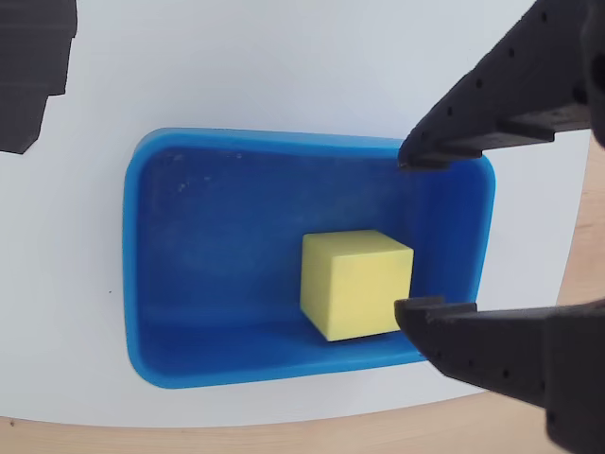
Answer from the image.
(1) How far into the scene is the spot at pixel x=455, y=68, counting from the camera? No need to be exact.
Solution: About 11 inches from the camera.
(2) Work out how far the spot at pixel x=343, y=127 is from the spot at pixel x=303, y=356. No need to be exact.
Solution: Roughly 4 inches.
(3) Give me the depth of the spot at pixel x=192, y=200. No need to be exact.
Solution: The spot at pixel x=192, y=200 sits about 10 inches away.
(4) Less than 5 inches between the lens and the spot at pixel x=196, y=200? True or false?
Solution: False.
